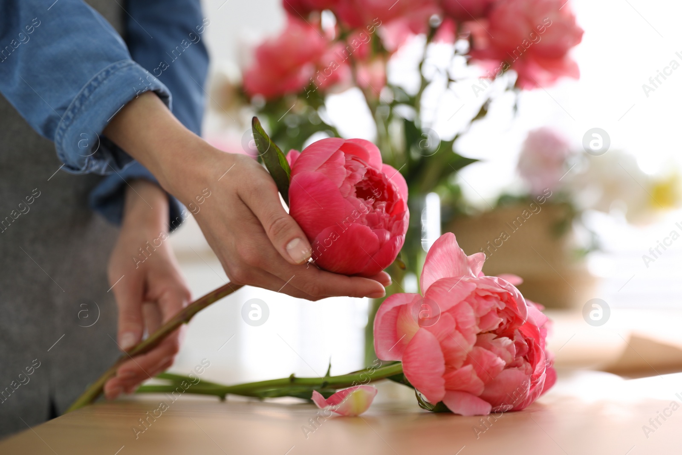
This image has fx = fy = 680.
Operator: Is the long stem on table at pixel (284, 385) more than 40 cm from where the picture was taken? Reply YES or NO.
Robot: YES
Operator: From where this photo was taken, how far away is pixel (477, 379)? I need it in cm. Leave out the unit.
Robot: 52.0
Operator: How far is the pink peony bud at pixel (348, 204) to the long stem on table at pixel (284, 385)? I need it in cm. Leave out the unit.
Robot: 20.8
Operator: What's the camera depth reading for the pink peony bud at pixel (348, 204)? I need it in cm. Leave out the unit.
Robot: 52.2
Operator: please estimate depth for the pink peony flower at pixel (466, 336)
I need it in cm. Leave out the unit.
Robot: 51.3
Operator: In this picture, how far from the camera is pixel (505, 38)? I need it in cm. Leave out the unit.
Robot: 84.4
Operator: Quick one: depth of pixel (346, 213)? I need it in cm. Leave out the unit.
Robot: 52.1
